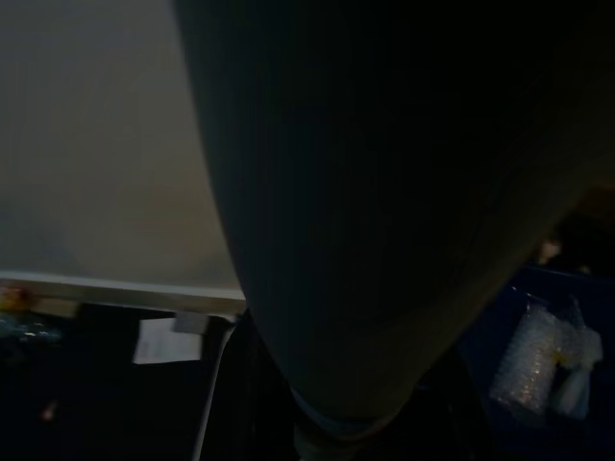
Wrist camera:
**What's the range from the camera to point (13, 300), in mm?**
863 millimeters

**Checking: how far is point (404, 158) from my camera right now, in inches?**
1.6 inches

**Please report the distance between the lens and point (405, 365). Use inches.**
2.4 inches

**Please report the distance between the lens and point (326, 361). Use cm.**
6.1 centimeters

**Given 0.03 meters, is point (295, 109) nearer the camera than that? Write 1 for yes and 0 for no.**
0

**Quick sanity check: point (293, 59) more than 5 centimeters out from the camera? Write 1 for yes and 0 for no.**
0

